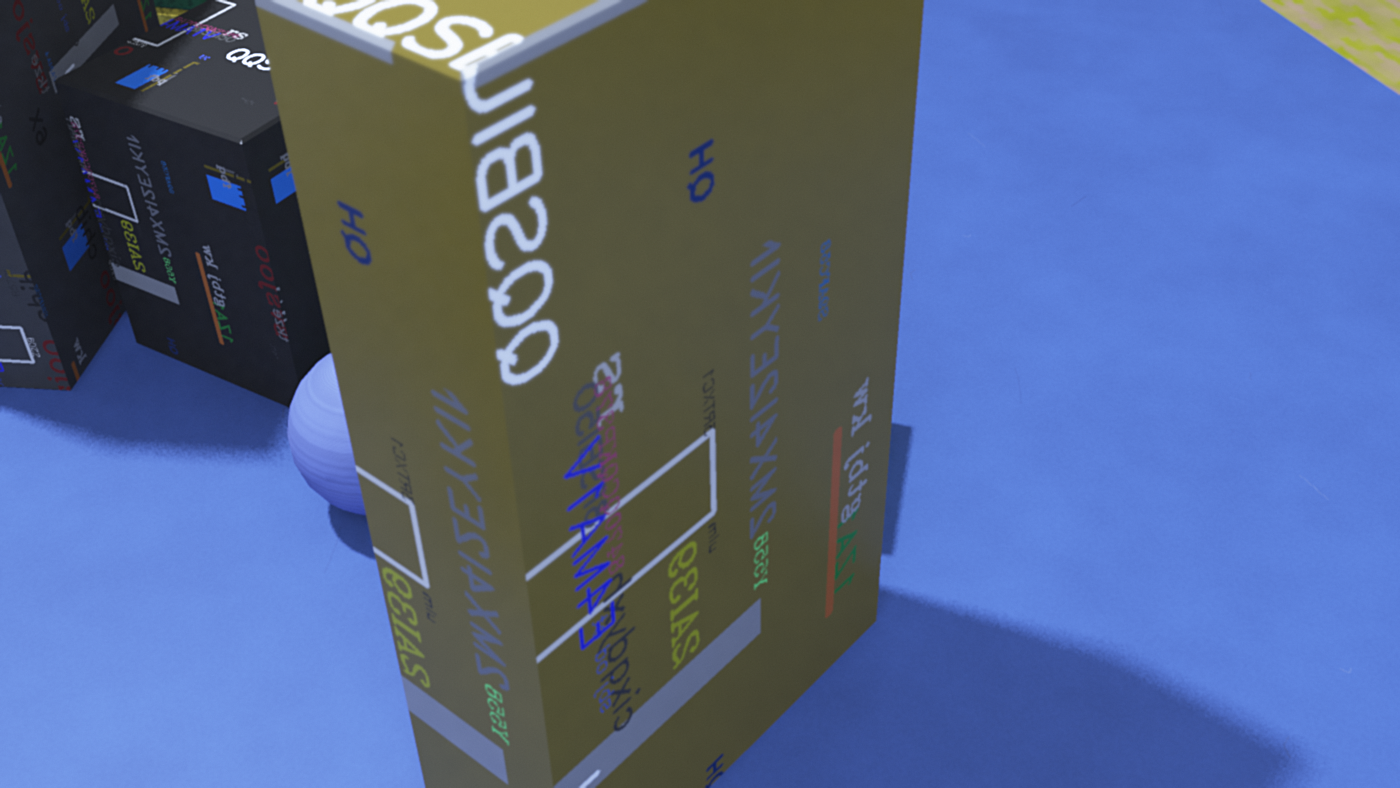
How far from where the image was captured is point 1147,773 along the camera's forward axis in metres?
0.29

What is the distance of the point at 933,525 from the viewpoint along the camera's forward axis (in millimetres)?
347

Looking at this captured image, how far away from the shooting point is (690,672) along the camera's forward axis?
26.6 centimetres

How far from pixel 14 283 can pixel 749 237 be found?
0.23 meters

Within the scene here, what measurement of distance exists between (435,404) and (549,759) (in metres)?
0.07

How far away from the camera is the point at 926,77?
1.692 ft

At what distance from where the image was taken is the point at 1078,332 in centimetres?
40.3

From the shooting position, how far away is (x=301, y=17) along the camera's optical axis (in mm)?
181

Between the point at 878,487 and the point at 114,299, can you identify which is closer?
the point at 878,487

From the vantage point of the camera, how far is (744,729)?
29.4 centimetres

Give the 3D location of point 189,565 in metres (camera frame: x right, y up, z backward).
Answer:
(-0.114, -0.038, -0.342)

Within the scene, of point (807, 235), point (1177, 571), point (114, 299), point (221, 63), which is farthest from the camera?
point (114, 299)

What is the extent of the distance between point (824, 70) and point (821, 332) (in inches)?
1.91

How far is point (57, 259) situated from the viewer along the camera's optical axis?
381mm

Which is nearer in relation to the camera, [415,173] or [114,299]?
[415,173]

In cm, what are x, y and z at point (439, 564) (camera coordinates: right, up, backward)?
(-3.9, -2.6, -23.1)

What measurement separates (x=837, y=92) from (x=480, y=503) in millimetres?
80

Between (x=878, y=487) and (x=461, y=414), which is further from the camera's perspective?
(x=878, y=487)

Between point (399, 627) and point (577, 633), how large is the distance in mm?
38

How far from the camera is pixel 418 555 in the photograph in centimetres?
23.4

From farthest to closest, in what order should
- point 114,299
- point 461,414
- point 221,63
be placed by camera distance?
point 114,299 → point 221,63 → point 461,414

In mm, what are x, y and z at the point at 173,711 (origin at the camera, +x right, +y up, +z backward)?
(-107, -64, -310)

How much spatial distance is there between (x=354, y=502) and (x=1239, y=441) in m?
0.21
